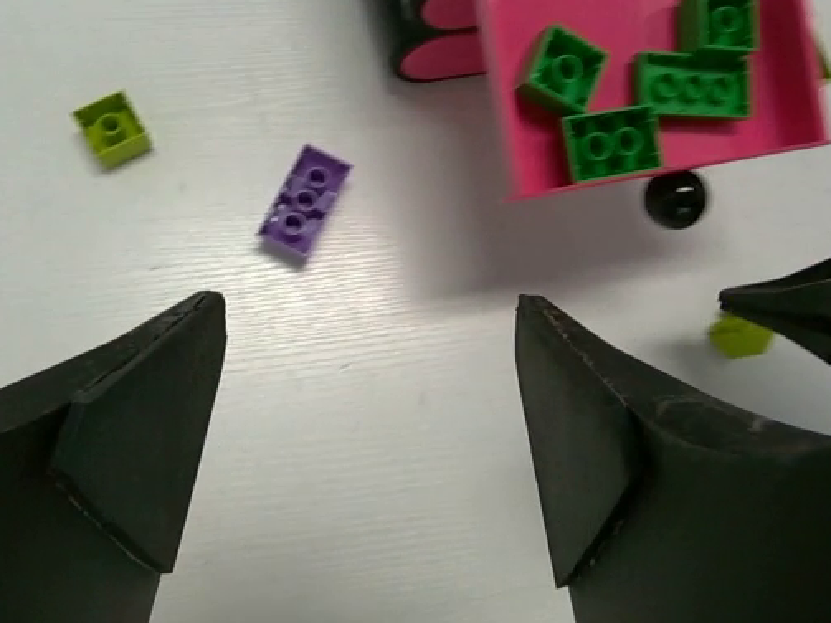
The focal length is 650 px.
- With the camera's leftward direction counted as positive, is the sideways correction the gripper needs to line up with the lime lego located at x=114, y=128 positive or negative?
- Positive.
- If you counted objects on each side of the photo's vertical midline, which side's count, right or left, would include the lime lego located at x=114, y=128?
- Left.
